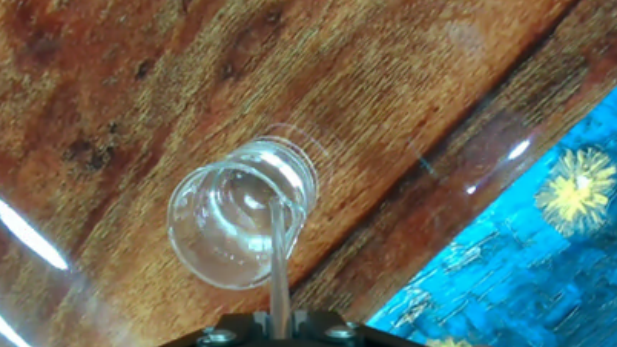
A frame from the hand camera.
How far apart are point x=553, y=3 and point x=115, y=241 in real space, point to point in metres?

About 0.397 metres.

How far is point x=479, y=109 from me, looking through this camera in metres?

About 0.520 metres.

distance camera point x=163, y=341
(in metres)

About 0.607 metres.

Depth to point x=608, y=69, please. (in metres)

About 0.499 metres.

